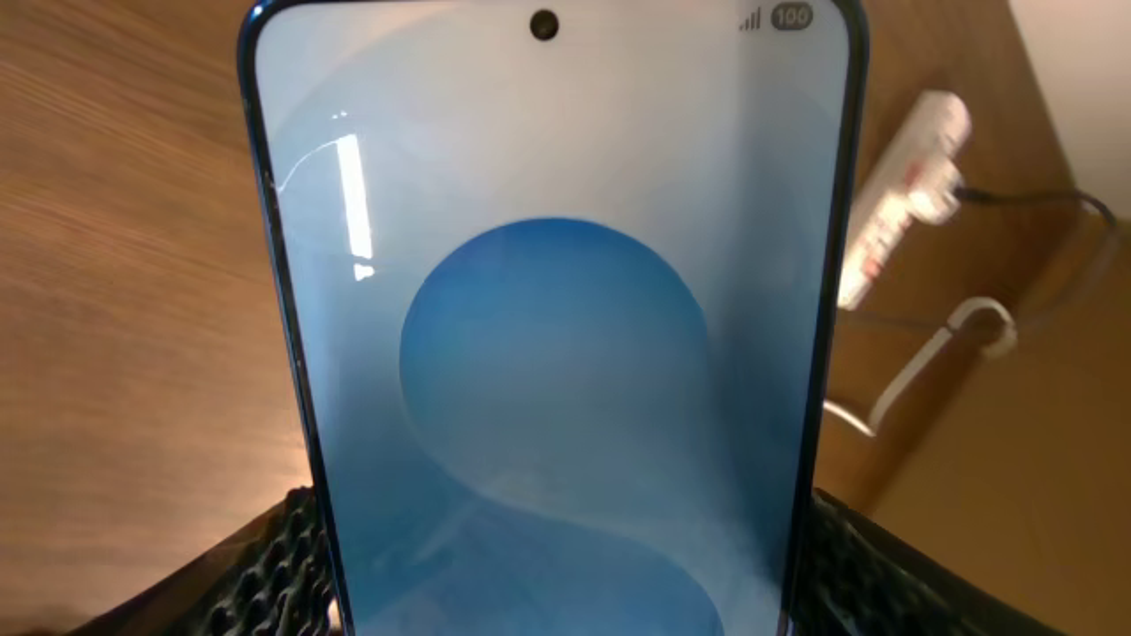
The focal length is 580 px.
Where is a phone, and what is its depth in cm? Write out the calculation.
Position in the image: (555, 166)
Edge pixels: (283, 318), (831, 318)
Size in pixels = 831 - 283 = 548 px
True size: about 7.4 cm
Depth = focal length * true size / size in pixels = 580 * 7.4 / 548 = 7.8 cm
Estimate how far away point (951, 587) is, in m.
0.061
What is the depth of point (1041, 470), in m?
0.739
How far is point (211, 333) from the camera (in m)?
0.309
